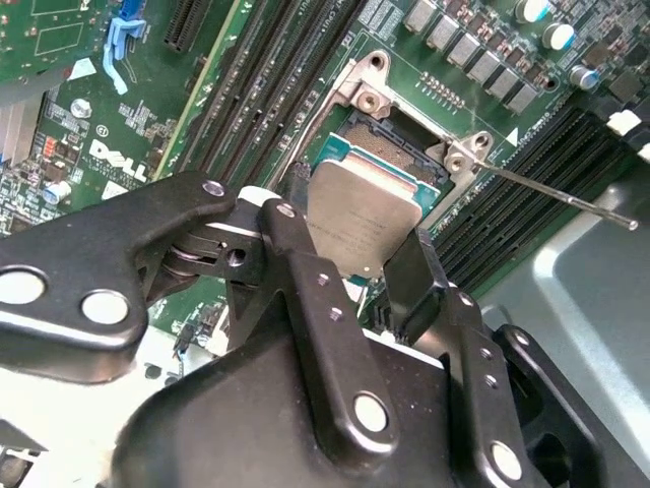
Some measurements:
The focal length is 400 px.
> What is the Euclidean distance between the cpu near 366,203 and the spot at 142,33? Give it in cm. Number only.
10.7
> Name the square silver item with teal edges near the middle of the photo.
It is a computer processor chip.
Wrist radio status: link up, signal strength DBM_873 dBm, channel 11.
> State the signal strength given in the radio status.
The signal strength is DBM_873 dBm.
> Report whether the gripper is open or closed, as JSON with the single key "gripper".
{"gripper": "closed"}
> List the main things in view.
Black gripper, CPU, socket, green motherboard, memory slots, metal lever
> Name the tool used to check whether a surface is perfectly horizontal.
A spirit level
